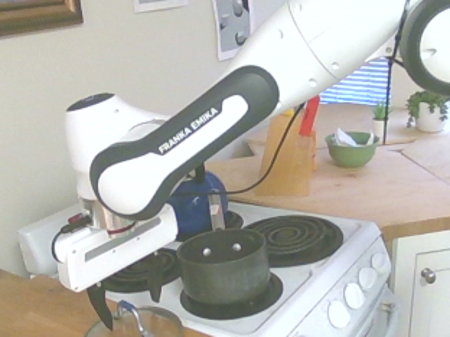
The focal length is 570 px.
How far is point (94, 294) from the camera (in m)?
0.853
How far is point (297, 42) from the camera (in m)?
0.614
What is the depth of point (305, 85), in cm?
63.5
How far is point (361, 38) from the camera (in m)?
0.600
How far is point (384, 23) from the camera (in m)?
0.593
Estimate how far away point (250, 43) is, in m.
0.641
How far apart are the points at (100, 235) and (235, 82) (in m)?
0.325
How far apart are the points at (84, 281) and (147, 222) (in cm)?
13.2
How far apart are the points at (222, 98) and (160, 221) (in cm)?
32.1
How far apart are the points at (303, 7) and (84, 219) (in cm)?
41.4
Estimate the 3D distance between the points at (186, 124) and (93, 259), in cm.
28.6
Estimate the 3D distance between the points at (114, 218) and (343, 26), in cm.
40.0
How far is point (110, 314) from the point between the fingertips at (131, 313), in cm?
5.3
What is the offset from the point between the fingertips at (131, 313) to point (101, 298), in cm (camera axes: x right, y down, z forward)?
-3.4, -3.2, -6.6
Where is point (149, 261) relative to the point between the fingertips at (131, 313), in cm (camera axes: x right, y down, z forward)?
3.0, -8.5, -1.7
